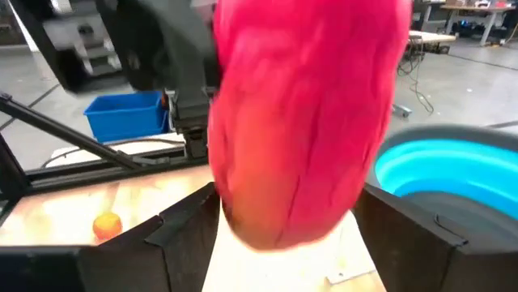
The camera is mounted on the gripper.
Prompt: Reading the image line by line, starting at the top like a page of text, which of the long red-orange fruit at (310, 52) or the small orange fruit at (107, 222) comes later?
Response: The small orange fruit.

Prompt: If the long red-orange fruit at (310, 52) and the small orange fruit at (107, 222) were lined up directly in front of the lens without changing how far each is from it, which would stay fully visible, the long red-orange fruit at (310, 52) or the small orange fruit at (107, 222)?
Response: The long red-orange fruit.

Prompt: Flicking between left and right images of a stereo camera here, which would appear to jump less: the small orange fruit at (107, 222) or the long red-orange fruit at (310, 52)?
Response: The small orange fruit.

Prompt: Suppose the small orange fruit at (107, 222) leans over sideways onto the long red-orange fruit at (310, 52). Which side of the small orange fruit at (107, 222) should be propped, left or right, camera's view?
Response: Right.

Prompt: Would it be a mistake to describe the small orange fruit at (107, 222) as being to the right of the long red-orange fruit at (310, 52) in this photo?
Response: Yes.

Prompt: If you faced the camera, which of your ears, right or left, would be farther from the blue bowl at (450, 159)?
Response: Right.

